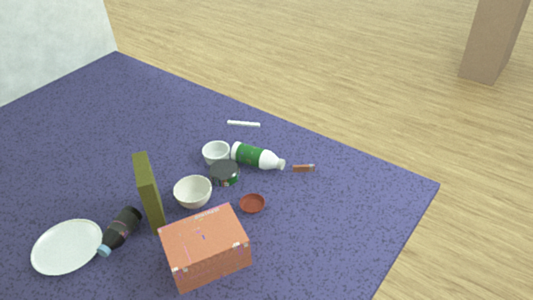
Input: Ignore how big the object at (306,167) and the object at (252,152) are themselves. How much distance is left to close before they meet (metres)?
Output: 0.02 m.
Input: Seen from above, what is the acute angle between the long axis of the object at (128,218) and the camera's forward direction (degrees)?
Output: 22 deg.
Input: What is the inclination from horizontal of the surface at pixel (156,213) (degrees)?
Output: 90 deg.
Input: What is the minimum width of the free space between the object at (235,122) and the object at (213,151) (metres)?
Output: 0.13 m.
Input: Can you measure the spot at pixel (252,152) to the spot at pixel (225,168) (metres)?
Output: 0.09 m.
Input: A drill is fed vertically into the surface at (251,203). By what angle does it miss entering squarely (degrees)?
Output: 1 deg.
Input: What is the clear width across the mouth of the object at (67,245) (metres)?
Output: 0.16 m.
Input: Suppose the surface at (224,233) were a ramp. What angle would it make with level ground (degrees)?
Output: 0 deg.
